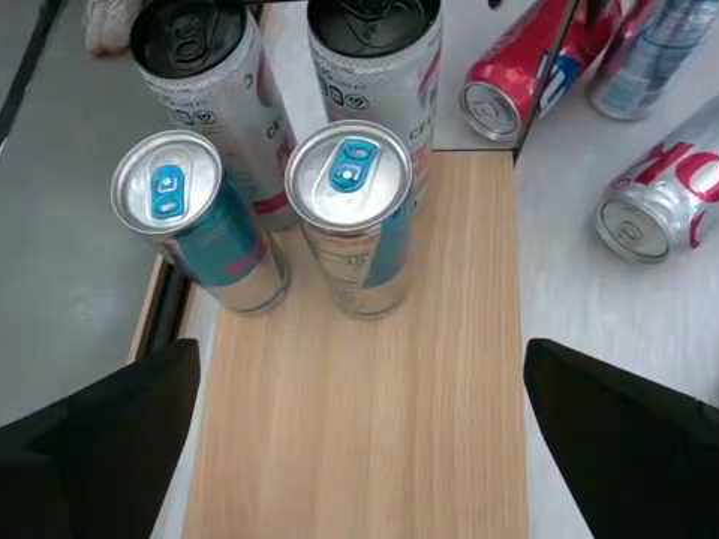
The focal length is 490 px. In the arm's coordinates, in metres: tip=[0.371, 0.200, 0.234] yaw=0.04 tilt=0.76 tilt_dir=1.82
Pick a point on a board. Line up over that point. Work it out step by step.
Board: pixel (363, 434)
Going straight down, the gripper lands at: (393, 428)
Gap right in the picture ≈ -0.017 m
Gap up in the picture ≈ -0.003 m
Picture right, in the arm's axes = (cos(yaw), sin(yaw)) = (cos(0.04), sin(0.04)) = (0.999, 0.040)
Picture up, in the arm's axes = (-sin(yaw), cos(yaw)) = (-0.040, 0.999)
Move = gap right × picture right + gap up × picture up = -0.017 × (0.999, 0.040) + (-0.003) × (-0.040, 0.999) = (-0.017, -0.004) m
Goal = tip + move = (0.371, 0.200) + (-0.017, -0.004) = (0.354, 0.196) m
Distance to move = √((-0.017)² + (-0.004)²) = 0.017 m
Lined up before moving (within 0.02 m)? 0.017 < 0.02, so yes
